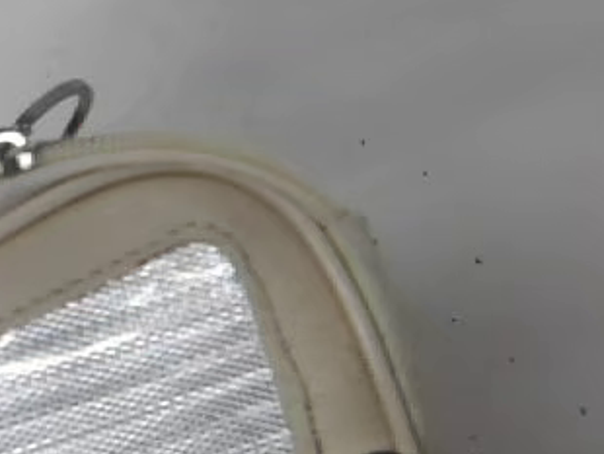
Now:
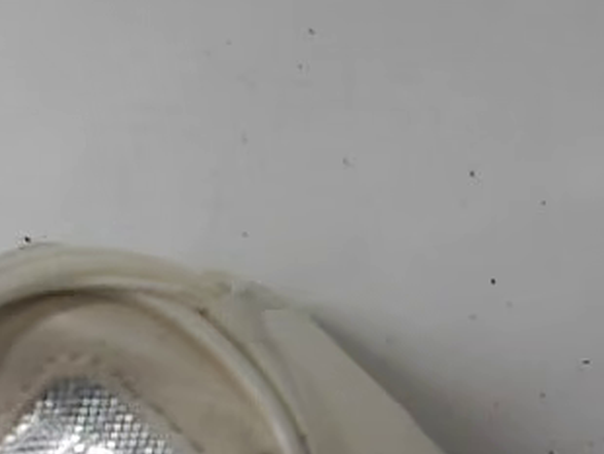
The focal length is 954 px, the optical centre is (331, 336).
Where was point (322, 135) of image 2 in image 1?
[276, 103]
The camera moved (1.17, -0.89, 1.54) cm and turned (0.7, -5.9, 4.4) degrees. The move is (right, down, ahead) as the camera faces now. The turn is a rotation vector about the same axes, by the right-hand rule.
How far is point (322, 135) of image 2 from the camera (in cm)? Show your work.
Same point in image 1: (276, 103)
Lens distortion: small
Without the rotation = (276, 103) rotated by (-0.7, 5.9, -4.4) degrees = (357, 117)
Disparity in x = 357 - 322 = 35 px
Pixels from centre = 357 - 331 = 26 px
Depth = (focal length * move right - pixels from centre * move ahead) / disparity = (954 * 1.17 - 26 * 1.54) / 35 = (1116.18 - 40.04) / 35 = 1076.14 / 35 = 30.7 cm
